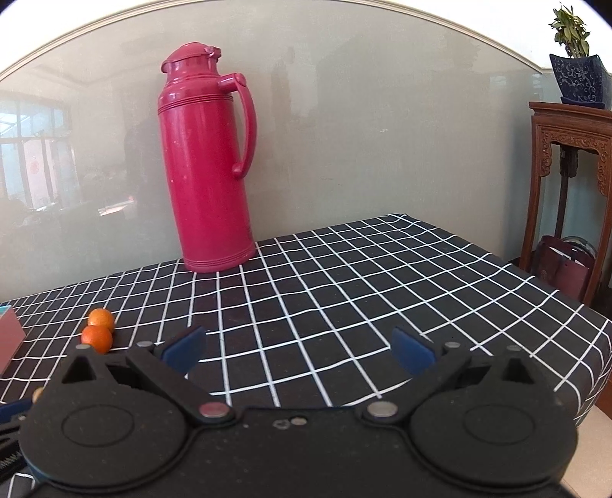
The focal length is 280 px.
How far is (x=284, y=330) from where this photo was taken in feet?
0.947

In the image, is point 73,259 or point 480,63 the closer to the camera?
point 73,259

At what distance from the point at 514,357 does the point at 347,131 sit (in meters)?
0.563

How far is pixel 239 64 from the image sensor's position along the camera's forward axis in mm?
438

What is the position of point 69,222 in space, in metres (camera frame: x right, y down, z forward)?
(-0.474, -0.078, 0.438)

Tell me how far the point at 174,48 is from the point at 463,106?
710mm

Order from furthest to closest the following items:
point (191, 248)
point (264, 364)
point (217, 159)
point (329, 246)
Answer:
point (329, 246)
point (191, 248)
point (217, 159)
point (264, 364)

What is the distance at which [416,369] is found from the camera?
0.098 metres

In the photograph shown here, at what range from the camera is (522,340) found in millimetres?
208

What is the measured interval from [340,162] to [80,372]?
0.574 meters

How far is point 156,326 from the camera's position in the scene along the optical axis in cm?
31.0

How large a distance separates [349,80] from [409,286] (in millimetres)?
443

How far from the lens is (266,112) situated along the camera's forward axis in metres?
0.489

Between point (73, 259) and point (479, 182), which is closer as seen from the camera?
point (73, 259)

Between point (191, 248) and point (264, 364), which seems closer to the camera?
point (264, 364)

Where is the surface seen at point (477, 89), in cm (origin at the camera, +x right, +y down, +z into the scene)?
(51.0, -49.1, 58.9)

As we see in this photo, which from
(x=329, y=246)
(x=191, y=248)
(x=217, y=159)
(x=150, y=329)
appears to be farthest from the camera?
(x=329, y=246)

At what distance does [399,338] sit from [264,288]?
276mm

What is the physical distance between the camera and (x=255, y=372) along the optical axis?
0.236 metres

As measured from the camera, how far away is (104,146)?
0.417 metres

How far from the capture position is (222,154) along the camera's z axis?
394 mm

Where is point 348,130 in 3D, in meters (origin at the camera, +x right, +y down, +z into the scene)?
(0.101, -0.269, 0.543)

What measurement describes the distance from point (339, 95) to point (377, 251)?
33.5 cm
